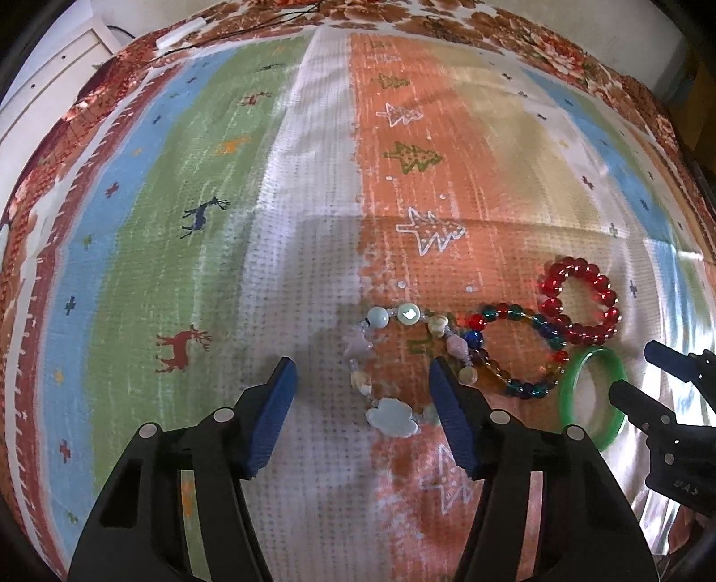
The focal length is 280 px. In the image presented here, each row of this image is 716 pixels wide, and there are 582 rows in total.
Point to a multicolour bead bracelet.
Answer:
(500,308)

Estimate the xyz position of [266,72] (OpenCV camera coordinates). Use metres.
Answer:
(-0.115, -0.267, 0.233)

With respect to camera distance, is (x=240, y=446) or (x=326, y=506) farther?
(x=326, y=506)

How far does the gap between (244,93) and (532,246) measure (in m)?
0.306

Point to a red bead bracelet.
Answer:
(574, 334)

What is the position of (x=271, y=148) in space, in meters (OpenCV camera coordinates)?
(-0.068, -0.110, 0.177)

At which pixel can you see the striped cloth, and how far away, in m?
(178, 223), 0.148 m

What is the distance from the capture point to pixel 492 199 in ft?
0.558

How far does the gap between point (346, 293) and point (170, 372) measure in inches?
4.12

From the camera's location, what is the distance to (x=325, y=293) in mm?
137

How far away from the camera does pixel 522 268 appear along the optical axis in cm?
15.2

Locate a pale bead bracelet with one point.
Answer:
[394,413]

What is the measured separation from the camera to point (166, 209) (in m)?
0.152

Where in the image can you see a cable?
(195,47)

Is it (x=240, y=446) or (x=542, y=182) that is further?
(x=542, y=182)

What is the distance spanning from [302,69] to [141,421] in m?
0.359

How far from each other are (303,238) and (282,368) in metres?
0.076

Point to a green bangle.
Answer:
[568,389]

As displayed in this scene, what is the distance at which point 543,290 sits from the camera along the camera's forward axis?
147mm

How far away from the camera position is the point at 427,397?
122 mm

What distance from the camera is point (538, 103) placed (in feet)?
0.820

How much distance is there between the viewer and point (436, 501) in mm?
102
